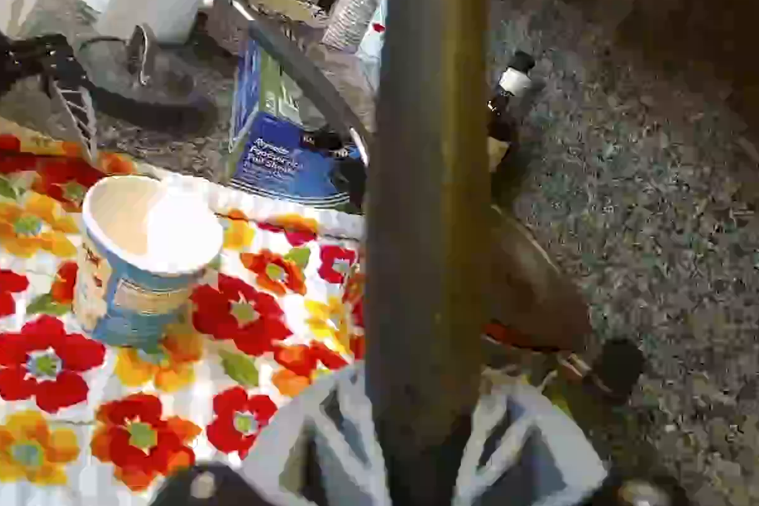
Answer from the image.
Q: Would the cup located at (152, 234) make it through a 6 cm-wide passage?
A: no
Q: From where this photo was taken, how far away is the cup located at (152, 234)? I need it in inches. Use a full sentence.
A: Looking through the camera, the cup located at (152, 234) is about 16.0 in away.
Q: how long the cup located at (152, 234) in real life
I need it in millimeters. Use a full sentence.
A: The span of the cup located at (152, 234) along its longest direction is 113 mm.
